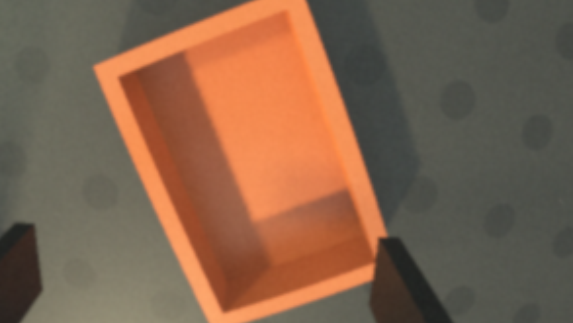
the tray at [249, 159] distance from lens (centimetres) ... 22.7
the spot at pixel [390, 216] camera range (centimetres) ... 24.1
camera depth of the spot at pixel [313, 267] (centimetres) ... 22.7
straight-line distance the tray at [249, 159] to the spot at pixel [390, 216] (centimetres) ... 7.1
measured depth of the spot at pixel [562, 59] (centimetres) ... 22.6
